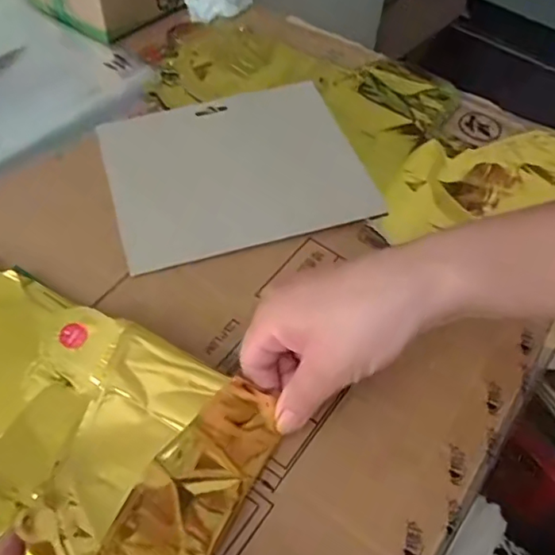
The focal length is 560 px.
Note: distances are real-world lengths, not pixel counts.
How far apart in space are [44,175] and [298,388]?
27.1 cm

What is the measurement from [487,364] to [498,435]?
0.046 metres

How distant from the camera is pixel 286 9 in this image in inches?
41.33

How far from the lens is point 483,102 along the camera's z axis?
519mm

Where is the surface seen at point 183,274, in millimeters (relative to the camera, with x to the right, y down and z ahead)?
(-63, -2, 376)

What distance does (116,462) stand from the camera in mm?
293

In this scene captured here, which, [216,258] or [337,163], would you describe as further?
[337,163]

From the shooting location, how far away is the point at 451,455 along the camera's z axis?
32.4 cm

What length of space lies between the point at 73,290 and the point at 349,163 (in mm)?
236

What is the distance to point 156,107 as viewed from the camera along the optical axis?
0.495 m

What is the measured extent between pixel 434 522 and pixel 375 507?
3.3cm

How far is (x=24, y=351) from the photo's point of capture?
0.336 m

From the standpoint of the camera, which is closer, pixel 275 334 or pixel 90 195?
pixel 275 334

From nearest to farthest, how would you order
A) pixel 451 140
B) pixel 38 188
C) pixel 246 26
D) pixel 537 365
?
1. pixel 537 365
2. pixel 38 188
3. pixel 451 140
4. pixel 246 26

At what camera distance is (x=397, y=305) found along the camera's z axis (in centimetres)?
27.4

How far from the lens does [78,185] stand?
43.0 centimetres

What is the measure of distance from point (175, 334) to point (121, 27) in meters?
0.347

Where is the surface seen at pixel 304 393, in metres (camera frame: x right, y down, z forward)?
(0.014, 0.061, 0.300)

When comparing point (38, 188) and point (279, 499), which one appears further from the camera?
point (38, 188)

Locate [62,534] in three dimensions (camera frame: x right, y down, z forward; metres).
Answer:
(-0.099, 0.118, 0.261)

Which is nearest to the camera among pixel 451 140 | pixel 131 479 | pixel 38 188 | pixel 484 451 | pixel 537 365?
pixel 131 479

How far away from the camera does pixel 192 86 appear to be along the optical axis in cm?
51.2
